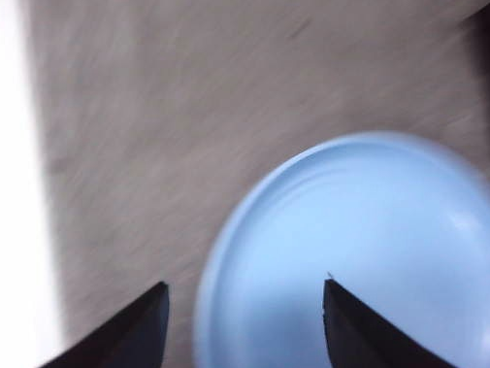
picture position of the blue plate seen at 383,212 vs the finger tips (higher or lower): higher
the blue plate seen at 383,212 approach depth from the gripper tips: 12.5 cm
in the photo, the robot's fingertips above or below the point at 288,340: above
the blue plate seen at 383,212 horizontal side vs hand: right
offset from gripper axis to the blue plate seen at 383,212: 7.8 cm to the right / 3.0 cm down
